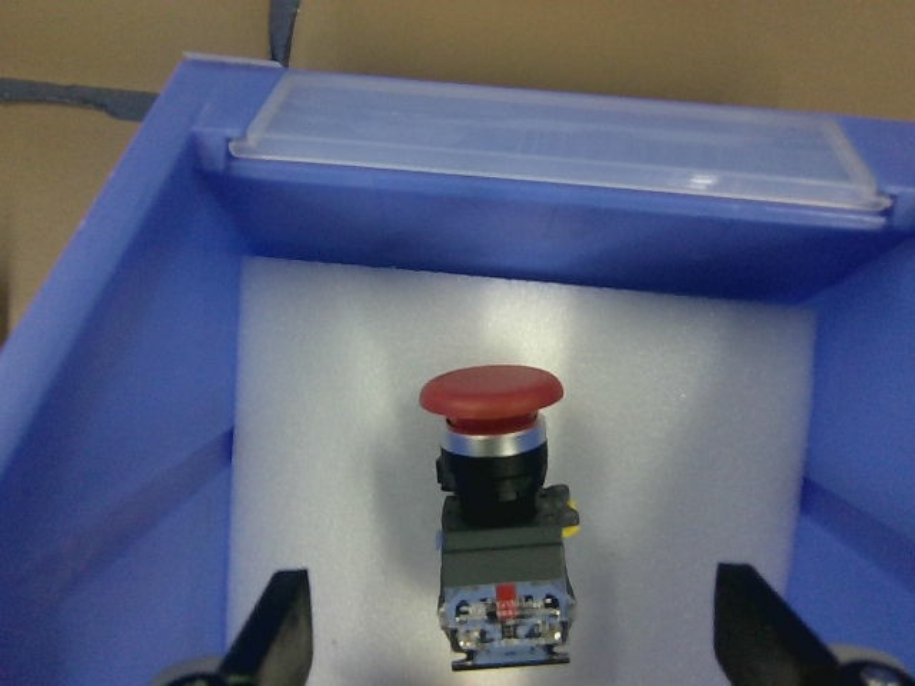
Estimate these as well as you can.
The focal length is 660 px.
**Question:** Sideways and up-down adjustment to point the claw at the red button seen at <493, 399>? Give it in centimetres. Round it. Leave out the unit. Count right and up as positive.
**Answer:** (+0, +4)

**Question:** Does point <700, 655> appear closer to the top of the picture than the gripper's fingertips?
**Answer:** no

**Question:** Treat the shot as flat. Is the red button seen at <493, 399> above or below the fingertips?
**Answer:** above

